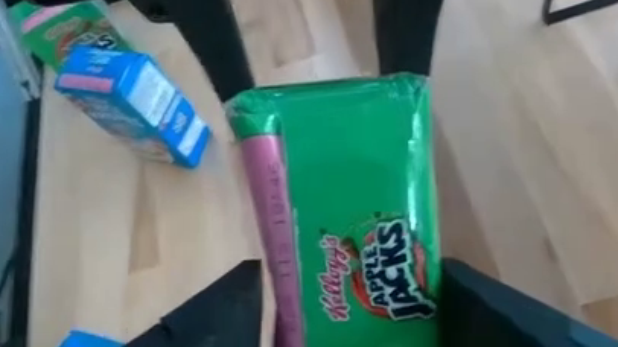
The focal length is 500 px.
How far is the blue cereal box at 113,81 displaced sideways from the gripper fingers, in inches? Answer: Left by 6.2 inches.
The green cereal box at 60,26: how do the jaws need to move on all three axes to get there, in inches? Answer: Left by 9.1 inches; up by 1.7 inches; forward by 14.3 inches.
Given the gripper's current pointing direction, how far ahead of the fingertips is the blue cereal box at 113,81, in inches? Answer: 10.9 inches.
